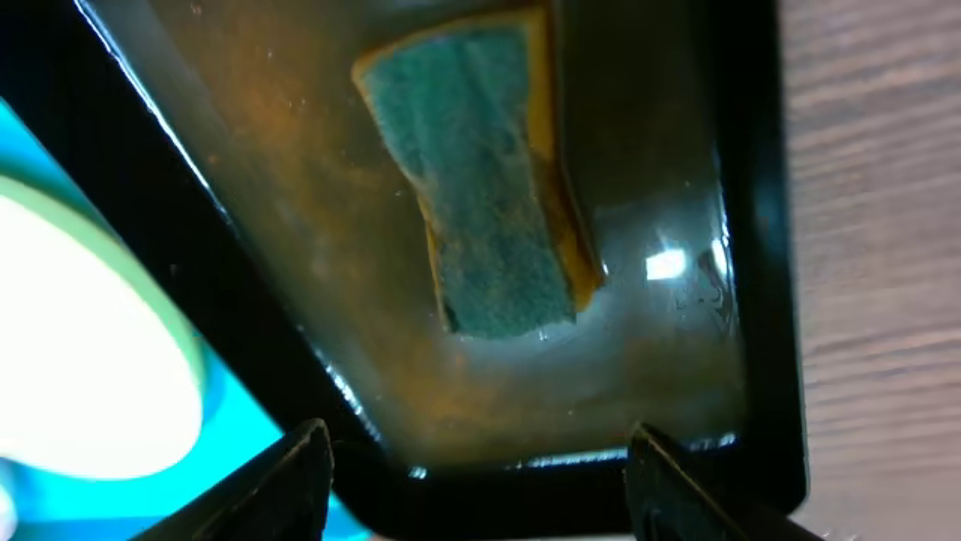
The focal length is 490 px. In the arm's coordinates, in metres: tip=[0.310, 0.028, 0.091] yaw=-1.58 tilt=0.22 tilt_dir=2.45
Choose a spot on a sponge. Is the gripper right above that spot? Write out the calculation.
Sponge: at (482, 196)
Spot straight below the gripper: (509, 247)
Gap right in the image ~ -0.009 m
Gap up in the image ~ 0.018 m
Image right, in the arm's axes = (cos(yaw), sin(yaw)) = (cos(-1.58), sin(-1.58)) = (-0.009, -1.000)
Image up, in the arm's axes = (-sin(yaw), cos(yaw)) = (1.000, -0.009)
Move = gap right * image right + gap up * image up = -0.009 * (-0.009, -1.000) + 0.018 * (1.000, -0.009) = (0.018, 0.009) m
Goal = tip + move = (0.310, 0.028) + (0.018, 0.009) = (0.328, 0.037) m
Distance to move = sqrt(0.018**2 + 0.009**2) = 0.02012 m
Lined up (within 0.02 m)? 0.02012 >= 0.02, so no
